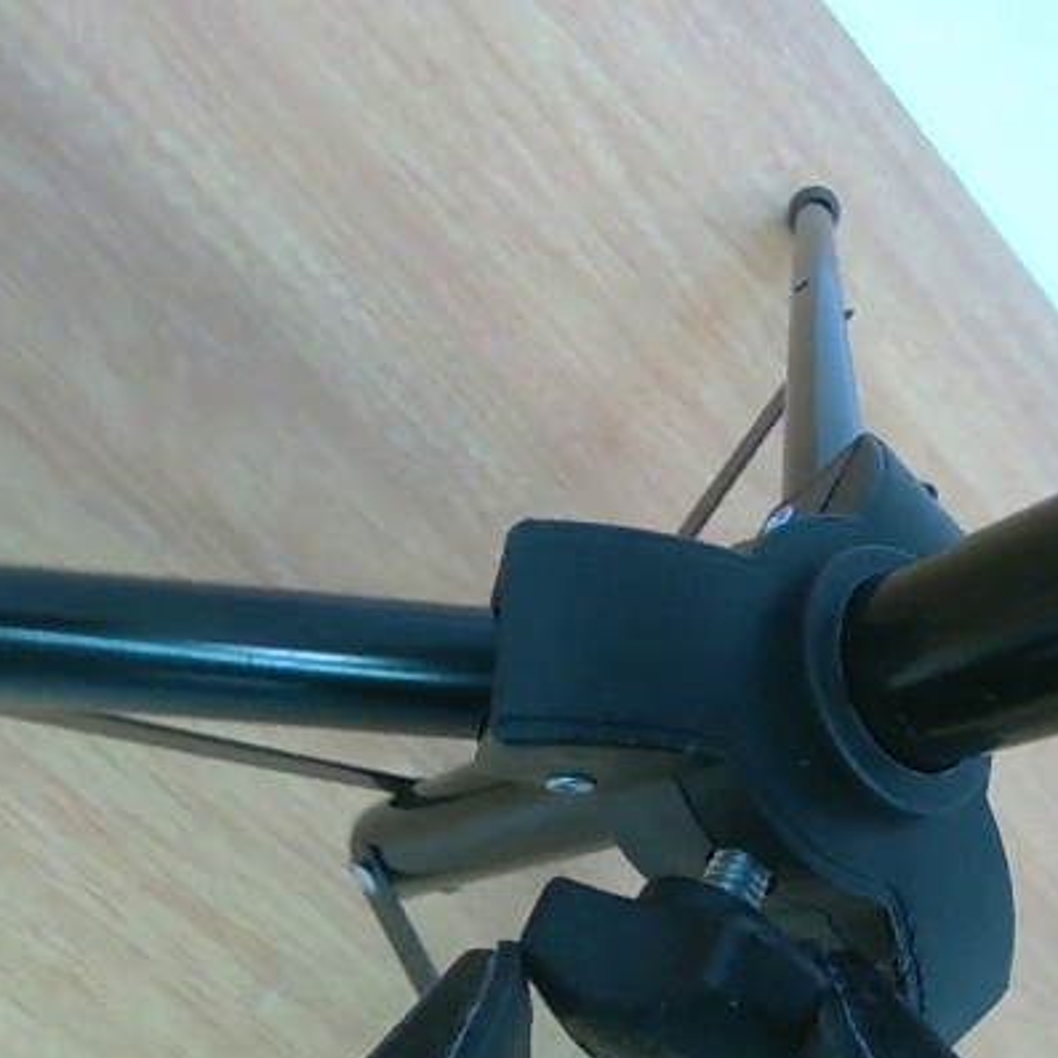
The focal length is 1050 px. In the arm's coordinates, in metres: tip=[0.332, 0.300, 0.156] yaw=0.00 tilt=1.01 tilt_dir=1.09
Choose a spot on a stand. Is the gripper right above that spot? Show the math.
Stand: pixel (771, 718)
Going straight down, the gripper lands at: (660, 1003)
Gap right in the image ≈ -0.001 m
Gap up in the image ≈ 0.022 m
Image right, in the arm's axes = (cos(yaw), sin(yaw)) = (cos(0.00), sin(0.00)) = (1.000, 0.000)
Image up, in the arm's axes = (-sin(yaw), cos(yaw)) = (0.000, 1.000)
Move = gap right × image right + gap up × image up = -0.001 × (1.000, 0.000) + 0.022 × (0.000, 1.000) = (-0.001, 0.022) m
Goal = tip + move = (0.332, 0.300) + (-0.001, 0.022) = (0.331, 0.322) m
Length of the move = √((-0.001)² + 0.022²) = 0.022 m
Lined up (within 0.02 m)? 0.022 ≥ 0.02, so no
